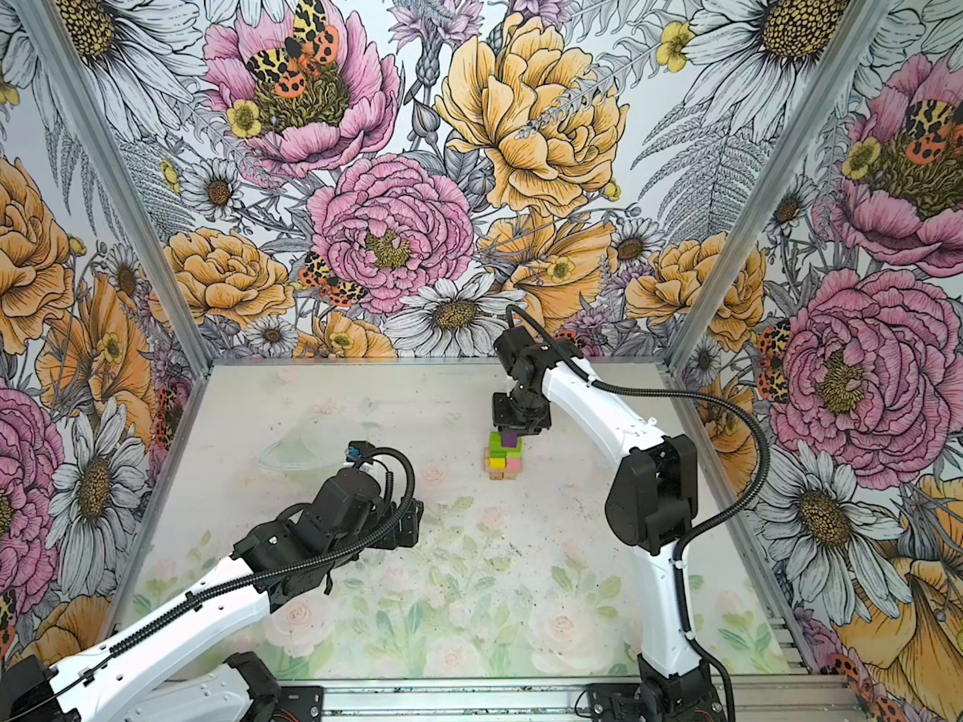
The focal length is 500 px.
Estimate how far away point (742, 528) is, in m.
0.999
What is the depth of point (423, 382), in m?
1.208
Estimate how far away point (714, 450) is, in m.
1.125
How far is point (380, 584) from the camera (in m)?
0.883
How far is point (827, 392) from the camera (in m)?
0.819
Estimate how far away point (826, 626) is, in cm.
82.4
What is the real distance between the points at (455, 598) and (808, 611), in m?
0.616
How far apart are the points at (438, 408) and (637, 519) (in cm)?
62.6
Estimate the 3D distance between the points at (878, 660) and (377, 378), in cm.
102.7
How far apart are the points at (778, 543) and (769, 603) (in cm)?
12.1
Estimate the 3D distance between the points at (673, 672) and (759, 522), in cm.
50.0
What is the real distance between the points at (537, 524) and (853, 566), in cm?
48.6
